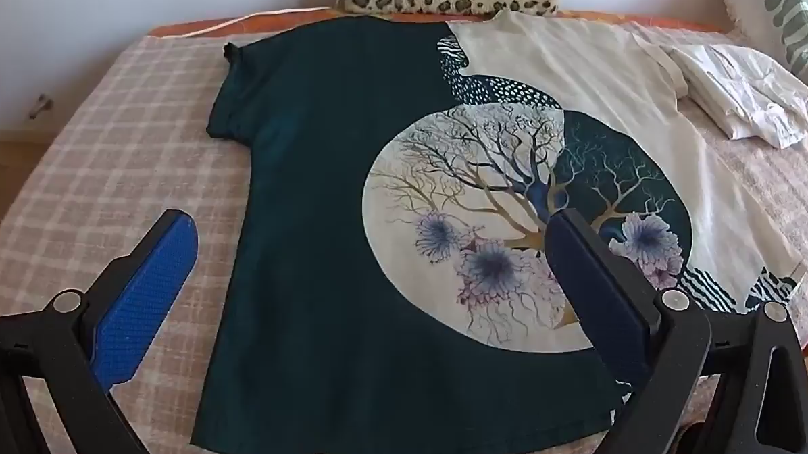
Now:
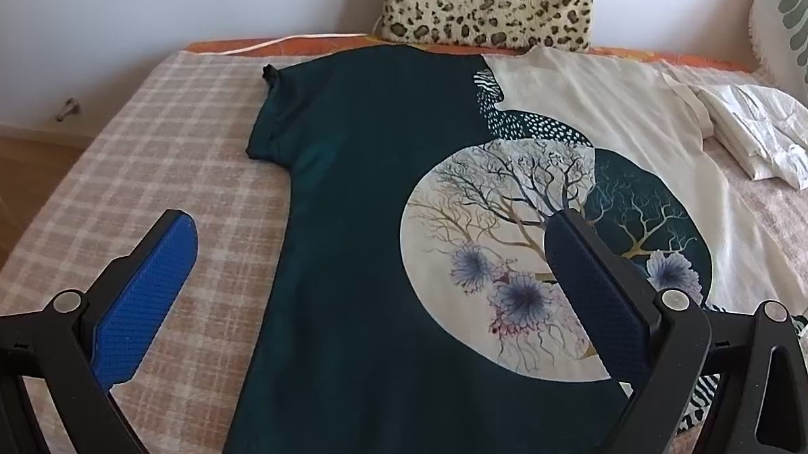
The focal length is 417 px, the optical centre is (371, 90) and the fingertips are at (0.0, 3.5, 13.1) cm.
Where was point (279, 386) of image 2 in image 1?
[245, 367]
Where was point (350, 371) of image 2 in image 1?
[315, 349]
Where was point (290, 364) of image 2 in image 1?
[255, 344]
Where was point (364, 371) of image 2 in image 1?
[329, 348]
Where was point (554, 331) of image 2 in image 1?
[526, 300]
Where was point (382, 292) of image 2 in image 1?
[346, 267]
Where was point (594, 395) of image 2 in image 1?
[571, 367]
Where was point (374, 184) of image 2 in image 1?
[336, 156]
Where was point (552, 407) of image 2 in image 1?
[528, 380]
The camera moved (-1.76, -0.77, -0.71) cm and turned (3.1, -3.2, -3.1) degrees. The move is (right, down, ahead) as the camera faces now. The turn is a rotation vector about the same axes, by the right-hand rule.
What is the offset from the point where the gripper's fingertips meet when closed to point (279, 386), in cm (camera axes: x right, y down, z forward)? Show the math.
In image 1: (245, 367)
Lens distortion: too large to triangulate
Depth ≈ 20.0 cm
Right of the camera ≈ -5.5 cm
Down from the camera ≈ 17.8 cm
Offset = (right, down, depth) − fingertips = (-5.5, 17.8, 20.0) − (0.0, 3.5, 13.1) = (-5.5, 14.3, 6.9) cm
If I closed now, would that point be between the fingertips? no
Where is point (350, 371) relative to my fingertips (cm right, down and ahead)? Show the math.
In image 1: (315, 349)
Lens distortion: too large to triangulate
Depth ≈ 21.2 cm
Right of the camera ≈ -1.3 cm
Down from the camera ≈ 17.2 cm
Offset = (right, down, depth) − fingertips = (-1.3, 17.2, 21.2) − (0.0, 3.5, 13.1) = (-1.3, 13.7, 8.1) cm
If I closed now, would that point be between the fingertips? no
